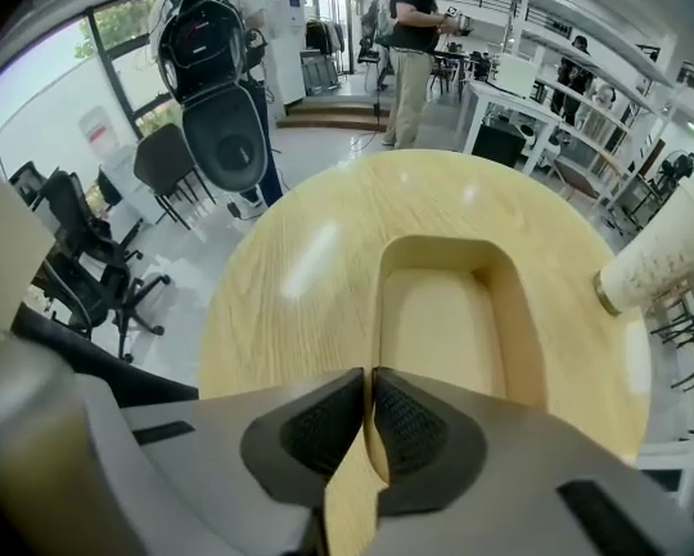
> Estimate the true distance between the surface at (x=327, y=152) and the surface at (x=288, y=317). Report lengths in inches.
85.5 inches
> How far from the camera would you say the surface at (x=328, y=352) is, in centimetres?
14.0 centimetres
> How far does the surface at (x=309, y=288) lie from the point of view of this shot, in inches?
6.5 inches
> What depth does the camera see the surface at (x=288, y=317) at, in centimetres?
15.5 centimetres
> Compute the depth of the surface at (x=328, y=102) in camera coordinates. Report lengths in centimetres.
228.4 centimetres
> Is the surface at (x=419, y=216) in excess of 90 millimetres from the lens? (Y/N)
Y
